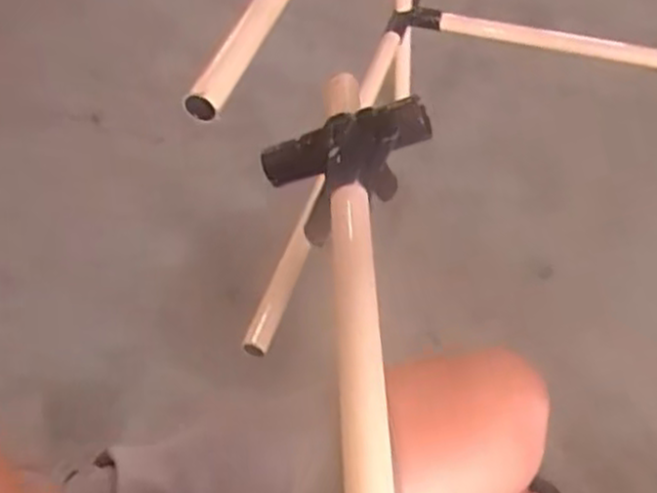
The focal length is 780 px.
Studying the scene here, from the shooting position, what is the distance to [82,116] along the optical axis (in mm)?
1349

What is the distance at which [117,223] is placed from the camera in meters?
1.257

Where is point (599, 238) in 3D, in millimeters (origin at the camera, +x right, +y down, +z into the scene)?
(432, -16, 1240)

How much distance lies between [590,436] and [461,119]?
563 millimetres

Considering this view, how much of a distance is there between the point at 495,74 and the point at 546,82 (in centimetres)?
8.9

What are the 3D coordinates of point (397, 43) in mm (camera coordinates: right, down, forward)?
(106, -309, 1155)

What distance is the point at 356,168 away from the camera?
0.544m

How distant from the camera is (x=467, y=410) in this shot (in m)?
0.484

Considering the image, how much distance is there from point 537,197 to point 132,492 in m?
0.981

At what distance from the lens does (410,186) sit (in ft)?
4.178

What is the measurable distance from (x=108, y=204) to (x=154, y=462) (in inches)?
33.48

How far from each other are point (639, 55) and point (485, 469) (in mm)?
819

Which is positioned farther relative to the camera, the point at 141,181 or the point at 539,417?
the point at 141,181

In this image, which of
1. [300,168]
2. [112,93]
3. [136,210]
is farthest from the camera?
[112,93]

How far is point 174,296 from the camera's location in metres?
1.183

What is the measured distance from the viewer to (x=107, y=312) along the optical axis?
1.197m

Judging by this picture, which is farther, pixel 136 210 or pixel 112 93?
pixel 112 93

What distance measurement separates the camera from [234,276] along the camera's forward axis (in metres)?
1.166

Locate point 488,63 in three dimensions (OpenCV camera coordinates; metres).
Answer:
(0.285, -0.326, 1.355)

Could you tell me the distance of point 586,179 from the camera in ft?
4.233

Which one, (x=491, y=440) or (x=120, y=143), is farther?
(x=120, y=143)

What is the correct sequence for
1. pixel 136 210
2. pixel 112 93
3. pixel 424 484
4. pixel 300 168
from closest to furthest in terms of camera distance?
pixel 424 484 < pixel 300 168 < pixel 136 210 < pixel 112 93

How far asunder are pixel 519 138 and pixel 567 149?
0.271 ft
